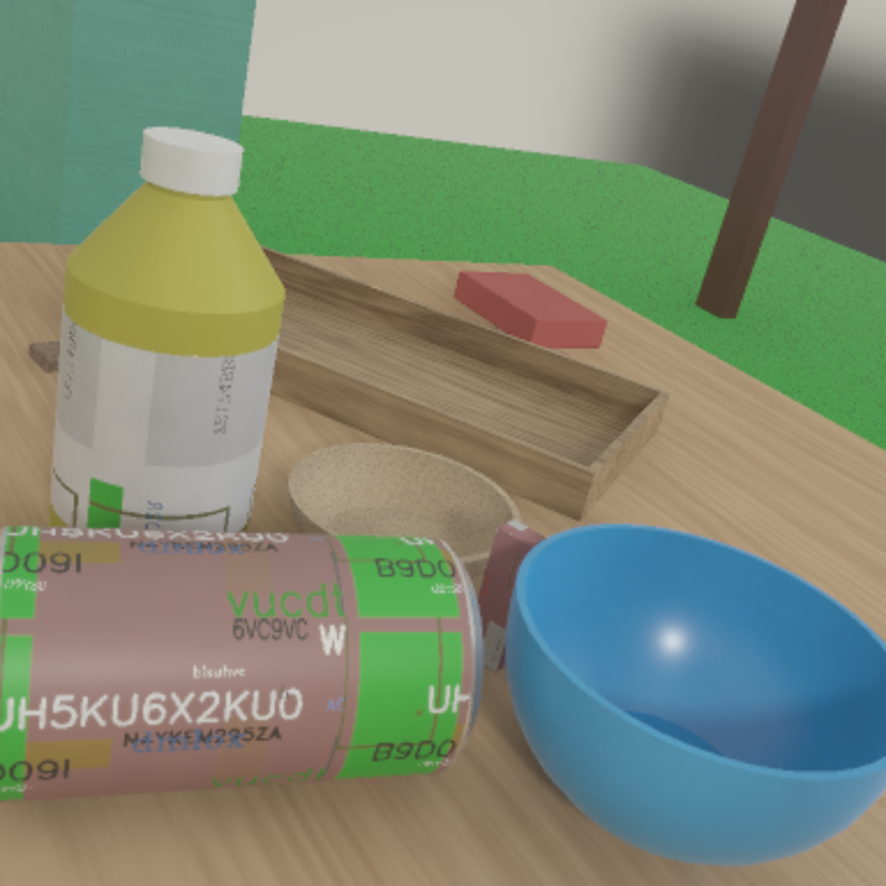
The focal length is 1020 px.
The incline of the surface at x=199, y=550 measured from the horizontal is 3°.
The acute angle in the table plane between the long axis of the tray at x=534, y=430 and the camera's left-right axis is 26°.
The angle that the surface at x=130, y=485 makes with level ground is 90°.
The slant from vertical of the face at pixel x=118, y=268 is 37°.
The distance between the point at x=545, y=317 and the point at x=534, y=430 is 15.4 centimetres.
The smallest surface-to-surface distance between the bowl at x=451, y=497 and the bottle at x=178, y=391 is 1.2 centimetres.
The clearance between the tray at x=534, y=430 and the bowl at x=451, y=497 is 4.5 centimetres.
